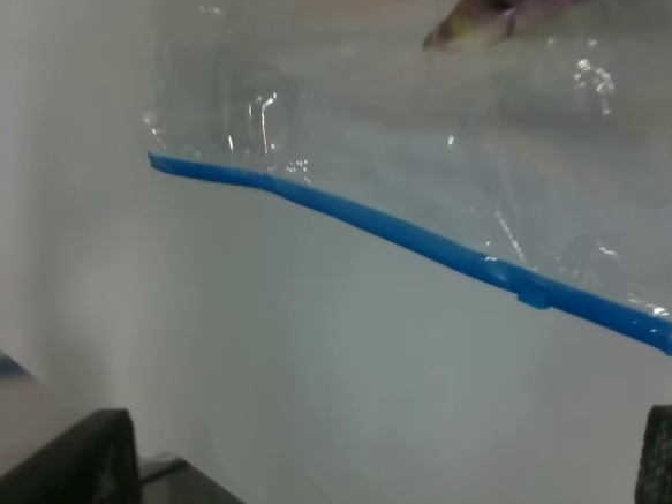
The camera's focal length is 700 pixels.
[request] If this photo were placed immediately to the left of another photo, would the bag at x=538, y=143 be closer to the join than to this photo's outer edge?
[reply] Yes.
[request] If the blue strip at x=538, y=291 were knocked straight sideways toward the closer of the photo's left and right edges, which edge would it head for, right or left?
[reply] Right.
